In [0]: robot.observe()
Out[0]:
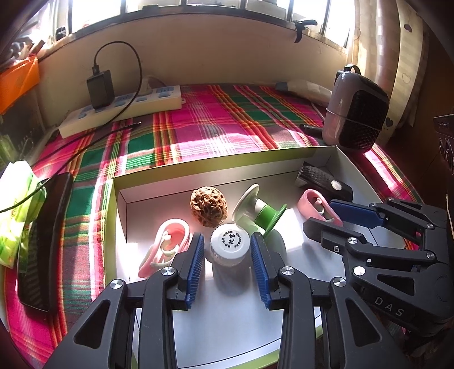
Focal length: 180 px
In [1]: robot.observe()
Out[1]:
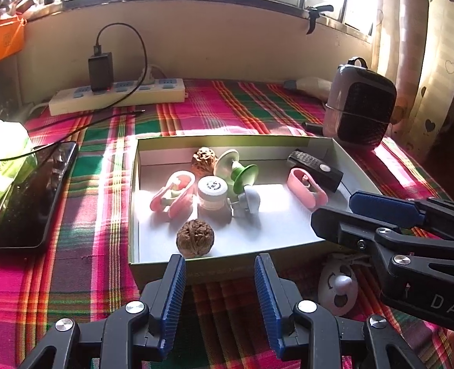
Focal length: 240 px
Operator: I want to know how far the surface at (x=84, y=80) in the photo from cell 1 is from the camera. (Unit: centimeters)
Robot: 43.2 cm from the camera.
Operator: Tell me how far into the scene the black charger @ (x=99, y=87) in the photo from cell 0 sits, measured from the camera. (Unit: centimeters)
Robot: The black charger @ (x=99, y=87) in the photo from cell 0 sits about 20.1 cm away.
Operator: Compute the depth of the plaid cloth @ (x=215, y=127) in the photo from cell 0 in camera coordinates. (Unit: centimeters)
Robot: The camera is 23.6 cm from the plaid cloth @ (x=215, y=127) in the photo from cell 0.
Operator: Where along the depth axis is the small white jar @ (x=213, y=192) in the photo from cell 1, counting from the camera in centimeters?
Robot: I'd say 21.0 cm.
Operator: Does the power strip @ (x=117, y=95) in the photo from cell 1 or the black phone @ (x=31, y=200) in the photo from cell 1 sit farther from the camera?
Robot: The power strip.
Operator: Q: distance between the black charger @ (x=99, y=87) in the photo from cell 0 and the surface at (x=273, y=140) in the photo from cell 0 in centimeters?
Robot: 30.7 cm
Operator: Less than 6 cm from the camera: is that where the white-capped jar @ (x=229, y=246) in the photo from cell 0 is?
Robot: No
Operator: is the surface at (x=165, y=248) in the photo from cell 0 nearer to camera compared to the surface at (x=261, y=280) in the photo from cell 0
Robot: No
